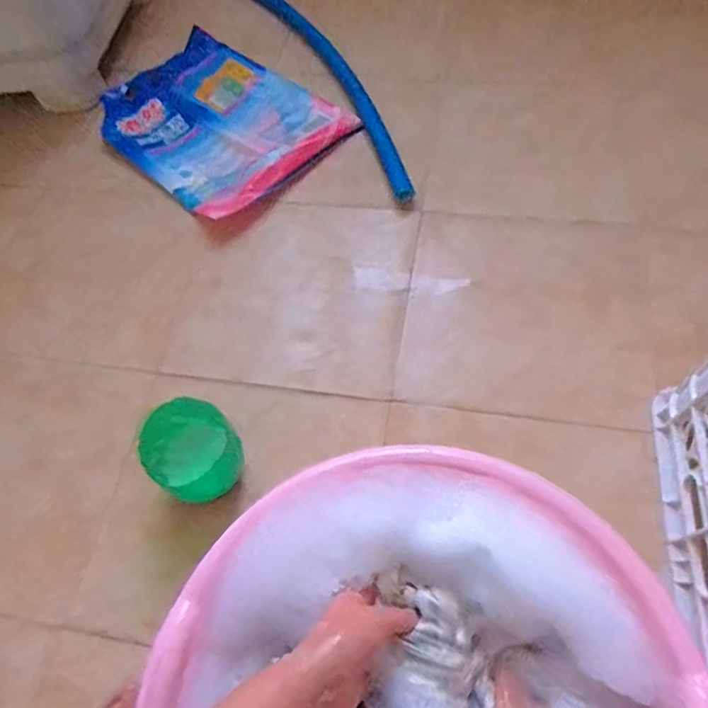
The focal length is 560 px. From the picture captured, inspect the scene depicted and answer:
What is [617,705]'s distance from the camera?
1.325 feet

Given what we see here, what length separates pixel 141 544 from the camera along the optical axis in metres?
0.616

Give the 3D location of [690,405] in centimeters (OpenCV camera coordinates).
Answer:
(33.3, 5.1, 55.1)

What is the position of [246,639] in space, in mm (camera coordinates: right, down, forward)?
(-81, 216, 421)

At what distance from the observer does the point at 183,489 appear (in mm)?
582

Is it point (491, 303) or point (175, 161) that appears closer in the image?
point (491, 303)

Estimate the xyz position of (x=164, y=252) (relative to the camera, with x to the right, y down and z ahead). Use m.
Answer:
(-0.266, -0.143, 0.782)

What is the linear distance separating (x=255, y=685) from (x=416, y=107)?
87.9cm

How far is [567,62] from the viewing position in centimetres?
97.4

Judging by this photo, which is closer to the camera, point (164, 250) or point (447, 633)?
point (447, 633)

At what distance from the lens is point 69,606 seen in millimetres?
593

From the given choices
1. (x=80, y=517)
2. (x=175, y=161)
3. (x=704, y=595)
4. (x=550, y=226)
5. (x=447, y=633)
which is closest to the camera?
(x=447, y=633)

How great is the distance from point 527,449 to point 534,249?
27.8 centimetres

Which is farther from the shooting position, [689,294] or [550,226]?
[550,226]

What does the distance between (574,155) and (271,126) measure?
0.474 metres

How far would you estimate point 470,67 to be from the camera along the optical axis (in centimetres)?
99.7

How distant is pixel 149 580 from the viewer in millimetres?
594

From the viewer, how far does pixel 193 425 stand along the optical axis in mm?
566

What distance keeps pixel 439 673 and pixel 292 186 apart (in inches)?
26.06

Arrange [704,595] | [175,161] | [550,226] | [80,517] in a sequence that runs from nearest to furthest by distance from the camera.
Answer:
[704,595], [80,517], [550,226], [175,161]

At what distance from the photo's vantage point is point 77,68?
951mm

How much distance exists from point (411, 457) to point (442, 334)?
24.2cm

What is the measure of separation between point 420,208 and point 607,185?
0.884 feet
